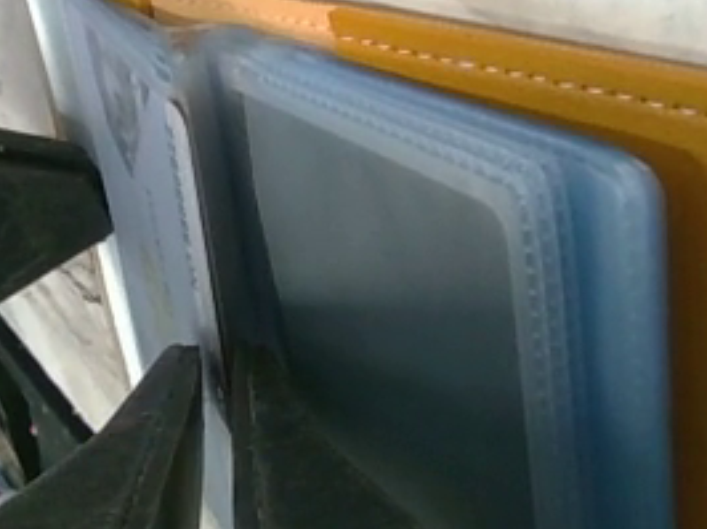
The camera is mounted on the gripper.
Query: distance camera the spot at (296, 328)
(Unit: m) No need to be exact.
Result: Around 0.14m.
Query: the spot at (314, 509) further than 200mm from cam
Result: no
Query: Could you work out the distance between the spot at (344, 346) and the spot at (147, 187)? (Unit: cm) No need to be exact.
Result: Roughly 5cm in a straight line.
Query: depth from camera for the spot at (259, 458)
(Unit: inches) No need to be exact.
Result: The depth is 4in.
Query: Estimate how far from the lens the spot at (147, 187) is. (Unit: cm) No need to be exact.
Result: Looks like 16cm.
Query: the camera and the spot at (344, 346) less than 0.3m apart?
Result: yes
